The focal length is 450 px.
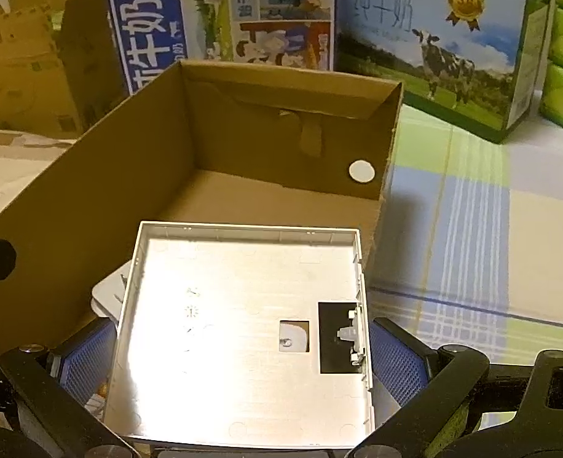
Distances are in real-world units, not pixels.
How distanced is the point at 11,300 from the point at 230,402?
0.683 ft

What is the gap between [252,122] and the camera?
0.426 metres

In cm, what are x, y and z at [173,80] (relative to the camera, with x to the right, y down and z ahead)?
(-10.0, -13.9, 40.6)

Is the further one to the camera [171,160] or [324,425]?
[171,160]

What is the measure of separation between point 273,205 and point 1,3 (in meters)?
1.372

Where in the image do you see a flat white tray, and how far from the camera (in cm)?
[244,324], 14.7 cm

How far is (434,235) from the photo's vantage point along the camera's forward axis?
41.1 centimetres

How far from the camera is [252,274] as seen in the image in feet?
0.519

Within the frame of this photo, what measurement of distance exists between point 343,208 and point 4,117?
118.1 centimetres

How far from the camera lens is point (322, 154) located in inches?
16.75

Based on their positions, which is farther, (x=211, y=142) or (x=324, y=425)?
(x=211, y=142)

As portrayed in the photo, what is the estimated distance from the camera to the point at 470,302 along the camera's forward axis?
35.1cm

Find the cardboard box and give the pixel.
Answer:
(133, 158)

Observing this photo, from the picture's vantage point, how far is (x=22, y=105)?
1.119 metres

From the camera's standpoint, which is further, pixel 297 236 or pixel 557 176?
pixel 557 176

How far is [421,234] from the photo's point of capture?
1.349ft

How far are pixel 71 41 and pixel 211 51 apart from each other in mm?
712

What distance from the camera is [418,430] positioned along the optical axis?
6.6 centimetres

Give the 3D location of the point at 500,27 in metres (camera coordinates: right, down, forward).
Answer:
(0.245, -0.218, 0.431)
